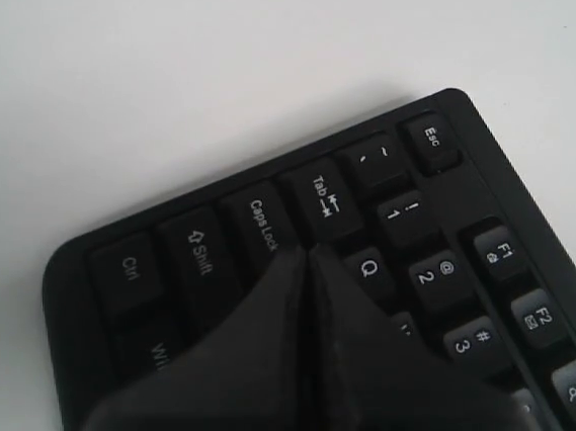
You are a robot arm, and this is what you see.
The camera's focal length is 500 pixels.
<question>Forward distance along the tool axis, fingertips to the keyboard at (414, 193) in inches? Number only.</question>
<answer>1.3</answer>
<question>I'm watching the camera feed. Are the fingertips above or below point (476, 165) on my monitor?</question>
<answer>below</answer>
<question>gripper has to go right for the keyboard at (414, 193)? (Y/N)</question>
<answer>Y</answer>
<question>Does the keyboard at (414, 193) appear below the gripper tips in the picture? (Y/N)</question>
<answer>N</answer>
